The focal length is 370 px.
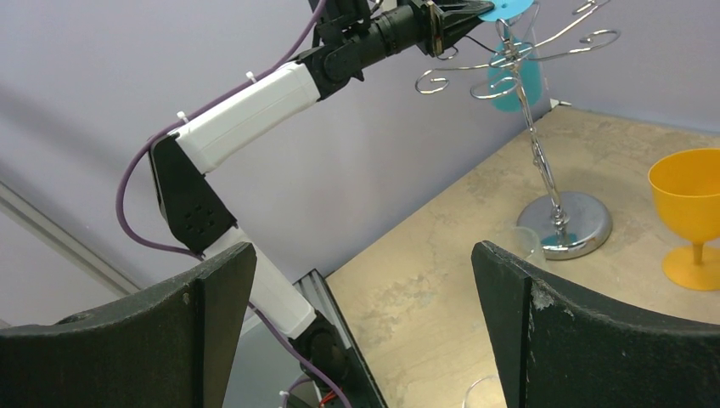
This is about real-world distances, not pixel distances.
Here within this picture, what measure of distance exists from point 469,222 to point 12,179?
2.678 feet

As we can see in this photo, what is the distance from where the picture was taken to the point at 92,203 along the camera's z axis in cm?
66.1

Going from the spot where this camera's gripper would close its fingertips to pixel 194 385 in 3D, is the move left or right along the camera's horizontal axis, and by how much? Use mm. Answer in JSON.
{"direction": "left", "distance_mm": 44}

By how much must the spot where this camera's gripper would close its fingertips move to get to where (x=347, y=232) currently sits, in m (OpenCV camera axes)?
(-0.044, 0.038, 0.729)

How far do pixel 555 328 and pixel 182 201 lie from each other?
0.397 metres

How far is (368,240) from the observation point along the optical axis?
0.909 meters

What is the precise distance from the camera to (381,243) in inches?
33.19

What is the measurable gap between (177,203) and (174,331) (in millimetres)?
347

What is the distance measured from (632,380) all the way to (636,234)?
618 mm

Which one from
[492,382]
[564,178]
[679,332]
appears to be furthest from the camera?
[564,178]

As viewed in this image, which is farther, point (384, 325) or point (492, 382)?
point (384, 325)

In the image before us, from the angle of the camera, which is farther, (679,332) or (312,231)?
(312,231)

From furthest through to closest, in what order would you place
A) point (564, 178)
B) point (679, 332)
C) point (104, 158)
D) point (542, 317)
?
point (564, 178), point (104, 158), point (542, 317), point (679, 332)

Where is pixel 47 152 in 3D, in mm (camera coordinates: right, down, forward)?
(-534, -96, 608)

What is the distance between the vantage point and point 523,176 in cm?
77.7

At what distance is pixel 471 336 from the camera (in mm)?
568

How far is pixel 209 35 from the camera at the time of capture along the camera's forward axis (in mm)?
624

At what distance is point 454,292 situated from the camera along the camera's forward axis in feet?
2.113

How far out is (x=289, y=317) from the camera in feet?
1.698

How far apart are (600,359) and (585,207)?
634mm

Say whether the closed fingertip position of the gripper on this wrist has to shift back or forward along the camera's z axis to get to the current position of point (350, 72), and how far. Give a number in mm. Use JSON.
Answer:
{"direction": "forward", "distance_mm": 331}

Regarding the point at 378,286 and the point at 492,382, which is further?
the point at 378,286

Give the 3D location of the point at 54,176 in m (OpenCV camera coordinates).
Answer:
(-0.536, -0.058, 0.625)

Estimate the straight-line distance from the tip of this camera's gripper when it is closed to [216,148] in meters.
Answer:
0.328

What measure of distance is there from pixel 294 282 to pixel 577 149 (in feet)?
2.268

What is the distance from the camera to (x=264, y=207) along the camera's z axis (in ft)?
2.565

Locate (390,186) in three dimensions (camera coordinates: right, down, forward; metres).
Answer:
(0.057, -0.056, 0.873)
